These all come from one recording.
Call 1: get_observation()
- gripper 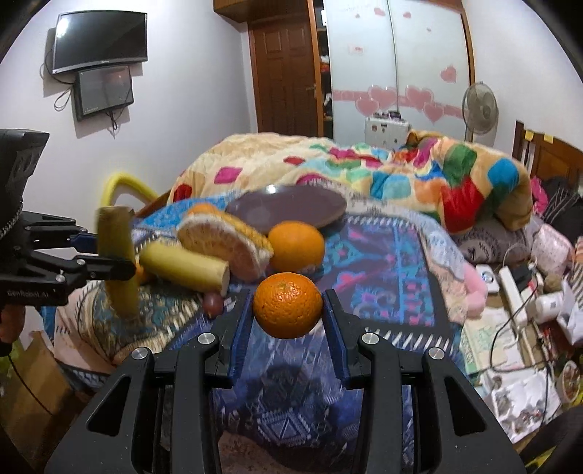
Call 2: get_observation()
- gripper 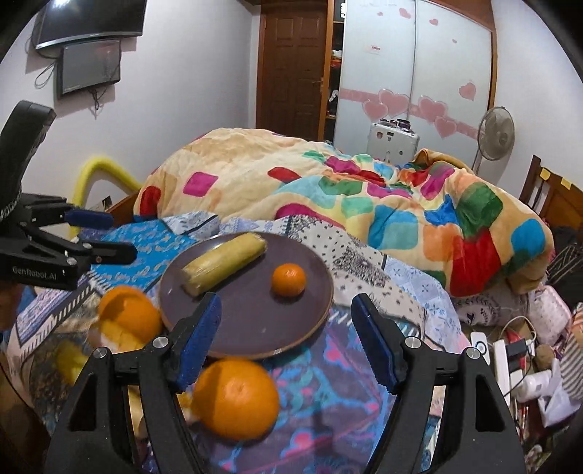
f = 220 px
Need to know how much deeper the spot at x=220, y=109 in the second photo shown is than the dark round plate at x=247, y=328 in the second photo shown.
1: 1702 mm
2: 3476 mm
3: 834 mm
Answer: 1: 1702 mm
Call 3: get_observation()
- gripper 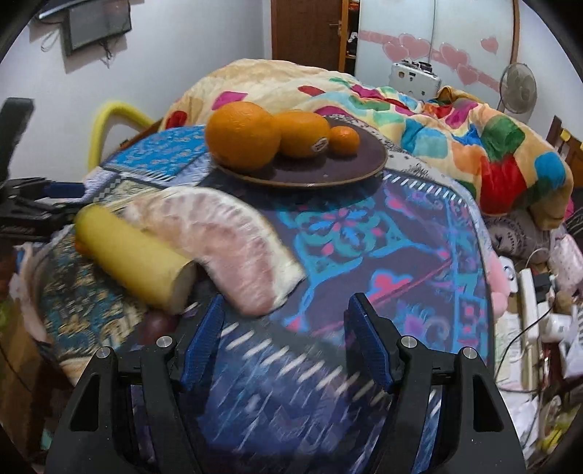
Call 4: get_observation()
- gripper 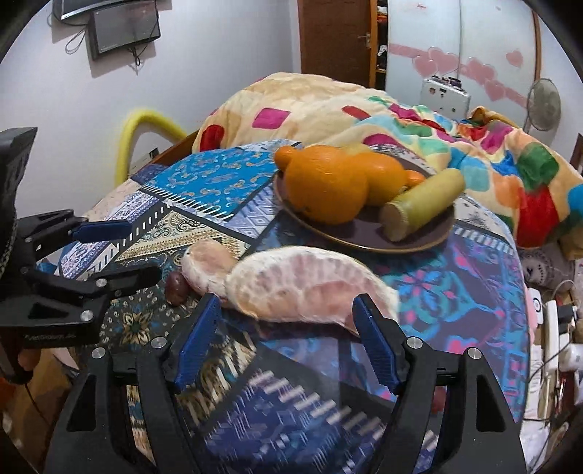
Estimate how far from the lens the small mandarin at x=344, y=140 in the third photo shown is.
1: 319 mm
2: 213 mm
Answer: 2: 213 mm
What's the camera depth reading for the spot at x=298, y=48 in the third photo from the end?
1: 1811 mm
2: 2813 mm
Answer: 1: 1811 mm
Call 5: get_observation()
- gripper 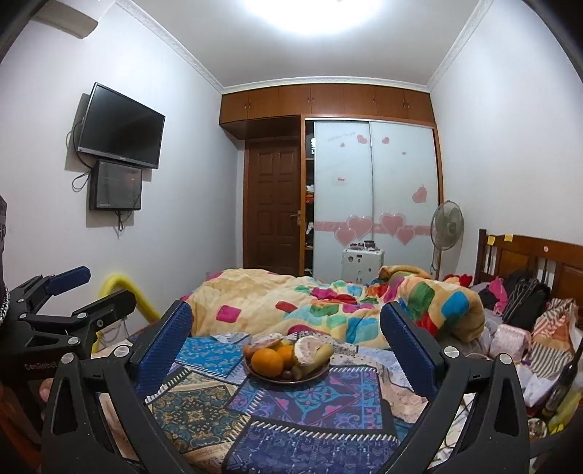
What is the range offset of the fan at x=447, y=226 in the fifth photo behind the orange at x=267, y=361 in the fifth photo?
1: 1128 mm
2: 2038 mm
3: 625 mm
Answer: 1: 1128 mm
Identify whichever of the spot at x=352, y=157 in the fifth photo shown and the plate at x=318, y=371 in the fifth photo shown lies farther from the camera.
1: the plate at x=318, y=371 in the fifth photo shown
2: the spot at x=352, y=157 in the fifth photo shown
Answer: 2: the spot at x=352, y=157 in the fifth photo shown
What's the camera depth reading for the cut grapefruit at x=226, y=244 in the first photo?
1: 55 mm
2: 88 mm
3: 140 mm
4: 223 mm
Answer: 4: 223 mm
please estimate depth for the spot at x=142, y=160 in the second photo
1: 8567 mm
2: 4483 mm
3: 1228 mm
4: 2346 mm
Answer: 3: 1228 mm
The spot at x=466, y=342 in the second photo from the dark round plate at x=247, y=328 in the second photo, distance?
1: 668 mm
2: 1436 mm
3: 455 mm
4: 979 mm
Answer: 3: 455 mm
